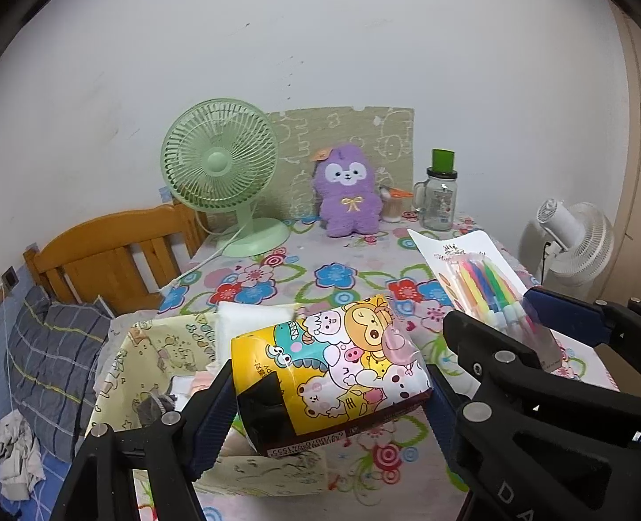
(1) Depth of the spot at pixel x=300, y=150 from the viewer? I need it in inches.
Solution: Depth: 24.9 inches.
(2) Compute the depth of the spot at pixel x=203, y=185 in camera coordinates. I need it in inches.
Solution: 17.2 inches.
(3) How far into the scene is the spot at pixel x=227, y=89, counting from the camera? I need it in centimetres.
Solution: Its depth is about 54.0 centimetres.
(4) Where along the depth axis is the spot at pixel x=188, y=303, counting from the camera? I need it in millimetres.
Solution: The spot at pixel x=188, y=303 sits about 434 millimetres away.
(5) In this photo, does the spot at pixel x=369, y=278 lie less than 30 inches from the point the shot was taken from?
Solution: yes
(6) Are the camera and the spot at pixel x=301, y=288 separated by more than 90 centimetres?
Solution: no
